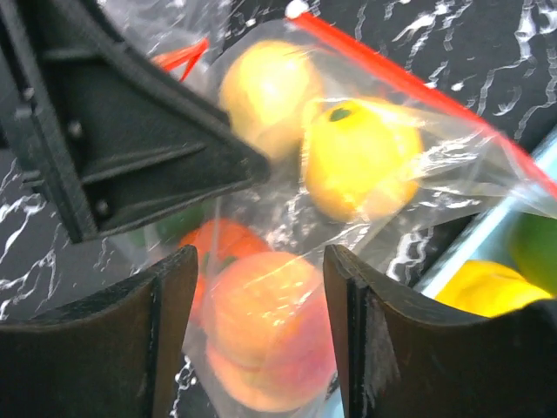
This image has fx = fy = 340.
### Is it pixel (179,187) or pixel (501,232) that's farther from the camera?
pixel (501,232)

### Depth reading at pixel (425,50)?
27.9 cm

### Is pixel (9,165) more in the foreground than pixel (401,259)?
no

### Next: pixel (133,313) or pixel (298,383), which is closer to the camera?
pixel (133,313)

